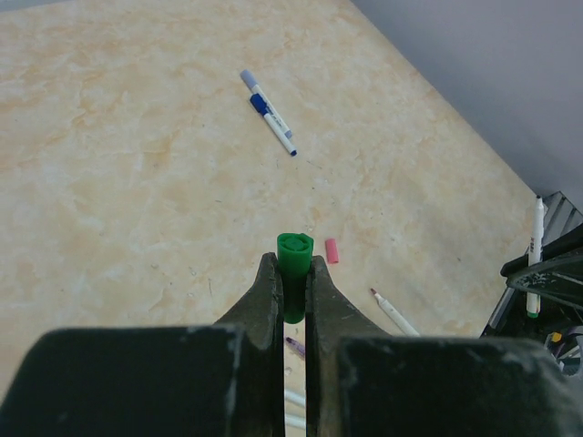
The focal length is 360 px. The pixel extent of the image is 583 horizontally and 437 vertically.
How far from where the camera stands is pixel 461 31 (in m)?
0.665

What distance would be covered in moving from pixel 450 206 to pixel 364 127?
0.190 meters

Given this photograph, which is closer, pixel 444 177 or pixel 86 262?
pixel 86 262

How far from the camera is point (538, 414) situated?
0.098ft

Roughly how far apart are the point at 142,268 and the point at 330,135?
327 mm

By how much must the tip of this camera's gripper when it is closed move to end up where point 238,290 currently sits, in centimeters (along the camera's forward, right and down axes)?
(23.9, -6.4, 5.9)

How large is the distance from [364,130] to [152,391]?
1.902 ft

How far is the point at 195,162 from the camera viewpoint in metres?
0.435

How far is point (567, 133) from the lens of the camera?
64.8 centimetres

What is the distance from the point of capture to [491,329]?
50.1 cm

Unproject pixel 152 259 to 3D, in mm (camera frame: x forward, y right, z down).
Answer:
(369, -149, 42)

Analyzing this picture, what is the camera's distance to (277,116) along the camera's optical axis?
503 mm

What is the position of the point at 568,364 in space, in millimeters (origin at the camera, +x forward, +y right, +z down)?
(518, 401, 214)

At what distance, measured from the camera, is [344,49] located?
0.648 meters

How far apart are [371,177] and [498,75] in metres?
0.366

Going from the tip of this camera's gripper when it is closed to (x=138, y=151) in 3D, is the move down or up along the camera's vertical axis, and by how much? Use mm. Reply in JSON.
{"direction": "up", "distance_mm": 98}

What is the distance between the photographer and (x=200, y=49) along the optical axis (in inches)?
20.34

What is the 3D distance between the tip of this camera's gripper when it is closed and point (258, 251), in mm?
272

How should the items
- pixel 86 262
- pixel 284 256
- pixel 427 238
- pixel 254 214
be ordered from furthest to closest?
pixel 427 238 > pixel 254 214 > pixel 86 262 > pixel 284 256

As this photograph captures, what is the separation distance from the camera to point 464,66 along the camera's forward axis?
69.5cm

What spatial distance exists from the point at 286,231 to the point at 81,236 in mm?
221

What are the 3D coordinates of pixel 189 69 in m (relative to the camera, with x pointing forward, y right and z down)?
(0.493, -0.148, -0.208)

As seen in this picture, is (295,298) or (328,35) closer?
(295,298)

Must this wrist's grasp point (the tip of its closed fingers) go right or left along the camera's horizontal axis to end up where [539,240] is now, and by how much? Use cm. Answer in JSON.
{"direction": "right", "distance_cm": 21.8}

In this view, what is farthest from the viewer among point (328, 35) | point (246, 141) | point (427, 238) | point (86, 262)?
point (328, 35)

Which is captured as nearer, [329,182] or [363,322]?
[363,322]

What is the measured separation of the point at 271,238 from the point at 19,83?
332mm
